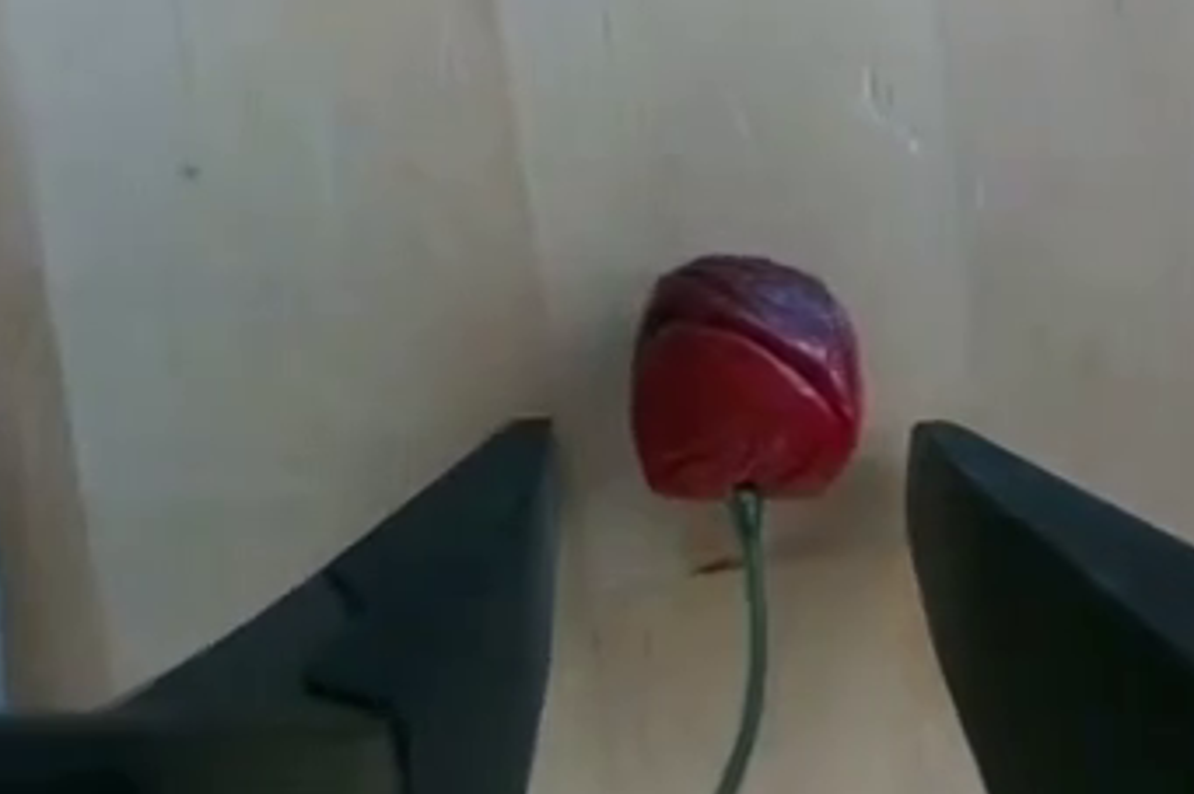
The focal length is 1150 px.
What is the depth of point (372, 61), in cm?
10.7
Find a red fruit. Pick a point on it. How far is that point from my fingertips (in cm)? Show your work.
Where the fingertips would meet: pixel (766, 471), depth ≈ 10.9 cm
Red fruit: pixel (747, 355), depth ≈ 9.3 cm
Forward = object depth - fingertip depth = 9.3 - 10.9 = -1.6 cm
Right of the fingertips ≈ -0.3 cm
Down from the fingertips ≈ -1.2 cm
Distance = √(forward² + right² + down²) = √((-1.6)² + (-0.3)² + (-1.2)²) = 2.0 cm
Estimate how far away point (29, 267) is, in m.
0.104
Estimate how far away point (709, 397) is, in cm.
9.3
